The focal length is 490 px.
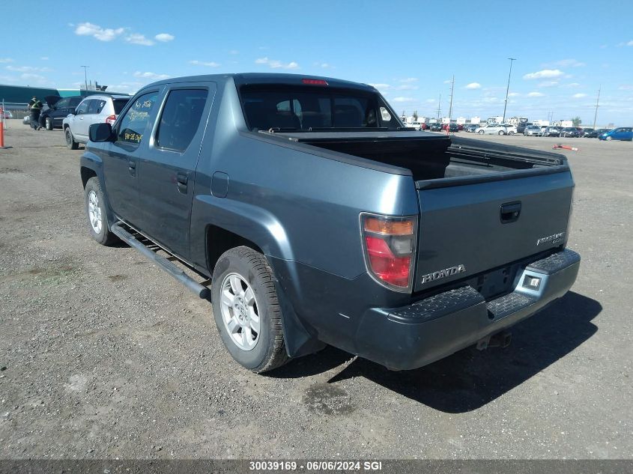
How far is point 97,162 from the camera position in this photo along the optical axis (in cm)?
534

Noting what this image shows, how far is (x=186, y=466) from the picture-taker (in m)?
2.43

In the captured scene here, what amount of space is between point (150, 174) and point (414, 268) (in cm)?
259

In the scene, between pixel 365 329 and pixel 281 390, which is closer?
pixel 365 329

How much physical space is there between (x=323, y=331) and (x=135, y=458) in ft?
3.76

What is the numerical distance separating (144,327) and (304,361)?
134cm

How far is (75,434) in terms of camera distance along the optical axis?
2623 mm

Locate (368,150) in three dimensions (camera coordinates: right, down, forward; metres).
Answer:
(0.38, -0.62, 3.53)

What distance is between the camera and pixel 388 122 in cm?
455

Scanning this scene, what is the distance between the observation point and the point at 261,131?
11.0 ft

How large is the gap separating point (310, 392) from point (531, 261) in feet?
5.43

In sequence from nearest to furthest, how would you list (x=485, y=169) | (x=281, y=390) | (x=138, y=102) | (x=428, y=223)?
(x=428, y=223) → (x=281, y=390) → (x=485, y=169) → (x=138, y=102)

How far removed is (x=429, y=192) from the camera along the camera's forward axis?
2.38 m

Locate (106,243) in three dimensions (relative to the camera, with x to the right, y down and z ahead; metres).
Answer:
(-2.48, 0.08, 5.79)

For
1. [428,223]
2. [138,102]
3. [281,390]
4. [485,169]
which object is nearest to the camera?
[428,223]

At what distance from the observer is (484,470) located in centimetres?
246

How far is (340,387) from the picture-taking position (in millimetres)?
3164

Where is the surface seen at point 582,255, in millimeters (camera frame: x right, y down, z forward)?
(3274, 231, 6023)

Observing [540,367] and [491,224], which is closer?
[491,224]

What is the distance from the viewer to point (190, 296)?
452 cm

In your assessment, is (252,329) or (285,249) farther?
(252,329)

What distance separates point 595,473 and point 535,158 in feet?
7.13

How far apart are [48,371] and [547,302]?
327cm
